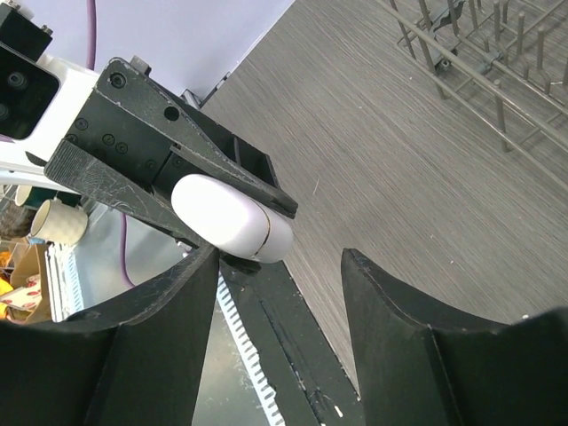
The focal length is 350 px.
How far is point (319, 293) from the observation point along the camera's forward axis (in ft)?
1.461

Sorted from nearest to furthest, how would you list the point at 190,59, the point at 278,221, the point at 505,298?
1. the point at 278,221
2. the point at 505,298
3. the point at 190,59

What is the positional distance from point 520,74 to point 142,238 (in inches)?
25.47

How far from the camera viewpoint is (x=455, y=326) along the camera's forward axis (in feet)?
0.209

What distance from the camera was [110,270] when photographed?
0.720m

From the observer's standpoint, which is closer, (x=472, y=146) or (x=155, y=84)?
(x=155, y=84)

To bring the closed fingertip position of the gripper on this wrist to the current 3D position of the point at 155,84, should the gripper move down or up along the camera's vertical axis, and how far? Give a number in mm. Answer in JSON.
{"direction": "up", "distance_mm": 84}

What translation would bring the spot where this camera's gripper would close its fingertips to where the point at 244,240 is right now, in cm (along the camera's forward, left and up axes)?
(-1.8, 1.3, 0.8)

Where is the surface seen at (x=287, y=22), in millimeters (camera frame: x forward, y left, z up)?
(599, -5, 329)

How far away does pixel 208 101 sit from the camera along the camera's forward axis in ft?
2.207

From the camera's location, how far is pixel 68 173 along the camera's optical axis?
0.176 m

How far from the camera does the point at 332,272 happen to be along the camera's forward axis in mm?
443

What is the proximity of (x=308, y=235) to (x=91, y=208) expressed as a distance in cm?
60.5

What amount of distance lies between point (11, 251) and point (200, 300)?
2.869 meters

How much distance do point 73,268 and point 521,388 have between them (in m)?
0.936

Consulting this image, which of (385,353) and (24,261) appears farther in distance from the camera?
(24,261)

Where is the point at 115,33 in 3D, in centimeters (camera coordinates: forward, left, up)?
(58.1, 28.6, 30.3)

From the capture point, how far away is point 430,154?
0.407 metres

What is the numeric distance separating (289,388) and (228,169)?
14.34 inches

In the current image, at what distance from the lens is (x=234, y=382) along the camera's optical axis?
48.4cm

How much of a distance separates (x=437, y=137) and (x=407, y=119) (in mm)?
47

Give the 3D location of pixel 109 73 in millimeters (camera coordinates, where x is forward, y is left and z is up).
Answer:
(173, 88, 70)

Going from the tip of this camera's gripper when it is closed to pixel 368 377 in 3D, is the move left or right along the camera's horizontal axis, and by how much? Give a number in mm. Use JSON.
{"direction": "right", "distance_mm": 27}

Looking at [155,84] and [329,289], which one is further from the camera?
[329,289]

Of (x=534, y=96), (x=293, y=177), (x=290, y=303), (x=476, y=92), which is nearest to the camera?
(x=534, y=96)

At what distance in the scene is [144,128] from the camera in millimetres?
195

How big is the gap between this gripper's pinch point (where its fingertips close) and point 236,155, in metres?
0.075
